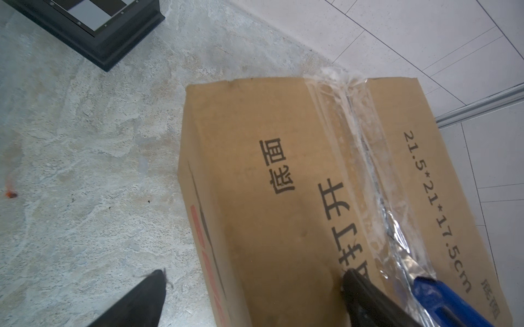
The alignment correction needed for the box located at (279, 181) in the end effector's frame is 14 mm right and 45 mm up.
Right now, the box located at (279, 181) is 50 mm from the gripper tips.
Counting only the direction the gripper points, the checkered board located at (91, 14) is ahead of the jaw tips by 199 mm.
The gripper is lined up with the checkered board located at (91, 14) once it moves 177 mm left and 146 mm up.
